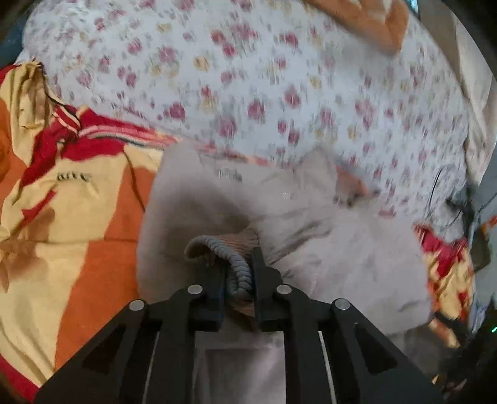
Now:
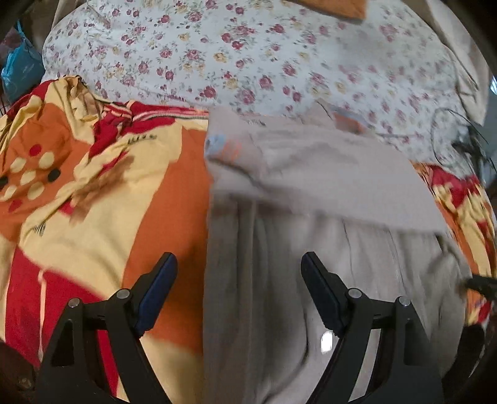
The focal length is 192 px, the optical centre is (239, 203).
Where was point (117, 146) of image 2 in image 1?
[46, 181]
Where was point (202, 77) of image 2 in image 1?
[171, 88]
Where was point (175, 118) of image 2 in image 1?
[126, 144]
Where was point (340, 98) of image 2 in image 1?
[348, 147]
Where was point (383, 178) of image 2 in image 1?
[382, 276]
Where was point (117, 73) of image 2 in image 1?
[76, 67]
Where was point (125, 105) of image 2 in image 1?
[75, 112]
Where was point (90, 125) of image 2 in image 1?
[33, 134]
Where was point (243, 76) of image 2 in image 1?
[228, 95]
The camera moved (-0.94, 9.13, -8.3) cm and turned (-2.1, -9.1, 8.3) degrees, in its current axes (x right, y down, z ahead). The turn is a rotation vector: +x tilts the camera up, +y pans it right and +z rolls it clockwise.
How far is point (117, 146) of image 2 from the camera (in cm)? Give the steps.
Same point in image 1: (46, 181)
Lens distortion: too large to triangulate
Depth by eye ≈ 25.2 cm
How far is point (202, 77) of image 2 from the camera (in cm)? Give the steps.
Same point in image 1: (171, 88)
Lens distortion: too large to triangulate
Depth by eye ≈ 31.0 cm
